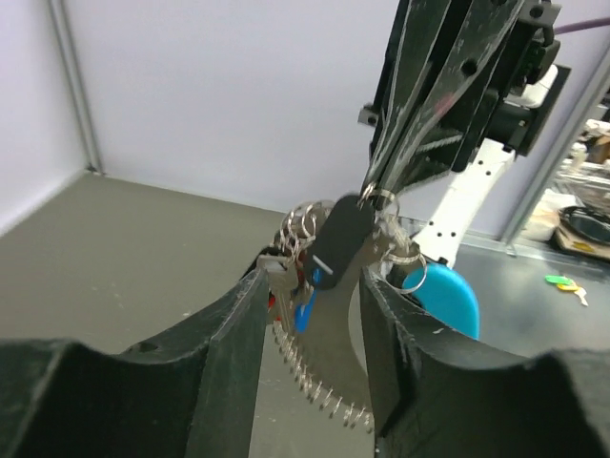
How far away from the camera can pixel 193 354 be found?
0.066 meters

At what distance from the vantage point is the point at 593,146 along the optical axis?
1.203 metres

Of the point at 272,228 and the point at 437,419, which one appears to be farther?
the point at 272,228

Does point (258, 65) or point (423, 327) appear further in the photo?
point (258, 65)

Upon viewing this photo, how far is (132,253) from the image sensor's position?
2.284 feet

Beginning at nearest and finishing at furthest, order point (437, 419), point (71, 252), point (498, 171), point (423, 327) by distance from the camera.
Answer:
point (437, 419)
point (423, 327)
point (498, 171)
point (71, 252)

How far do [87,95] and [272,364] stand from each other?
71.8cm

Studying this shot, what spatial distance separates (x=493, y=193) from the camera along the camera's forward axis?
82.5 cm

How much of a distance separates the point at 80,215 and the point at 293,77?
517 mm

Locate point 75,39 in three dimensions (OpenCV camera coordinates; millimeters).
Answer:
(-478, -388, 752)

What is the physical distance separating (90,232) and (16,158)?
200 millimetres

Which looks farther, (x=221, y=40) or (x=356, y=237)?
(x=221, y=40)

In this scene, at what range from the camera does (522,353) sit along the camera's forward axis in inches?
24.65

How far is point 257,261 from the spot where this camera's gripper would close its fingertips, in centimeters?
6.2

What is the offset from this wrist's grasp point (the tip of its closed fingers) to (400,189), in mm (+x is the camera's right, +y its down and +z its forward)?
(47, -40, 48)

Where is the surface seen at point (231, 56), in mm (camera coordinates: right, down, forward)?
(-154, -337, 723)

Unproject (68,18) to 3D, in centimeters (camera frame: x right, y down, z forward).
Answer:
(-47.9, -41.8, 73.0)

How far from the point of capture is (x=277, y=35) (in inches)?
27.06

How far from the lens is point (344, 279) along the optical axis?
17.3 cm

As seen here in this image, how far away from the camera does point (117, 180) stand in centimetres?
87.7

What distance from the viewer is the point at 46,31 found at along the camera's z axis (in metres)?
0.726

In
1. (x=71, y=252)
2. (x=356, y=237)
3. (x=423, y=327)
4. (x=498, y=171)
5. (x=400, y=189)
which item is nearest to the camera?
(x=423, y=327)

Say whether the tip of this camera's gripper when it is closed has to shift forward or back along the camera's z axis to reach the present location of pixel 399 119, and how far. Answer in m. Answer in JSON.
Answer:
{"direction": "forward", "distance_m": 0.032}

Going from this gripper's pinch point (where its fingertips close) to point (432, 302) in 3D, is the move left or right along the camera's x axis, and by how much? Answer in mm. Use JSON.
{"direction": "right", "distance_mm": 60}

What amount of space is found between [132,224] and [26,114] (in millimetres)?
289

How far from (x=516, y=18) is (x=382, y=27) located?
1.763 feet

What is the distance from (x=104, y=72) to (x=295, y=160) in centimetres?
44.7
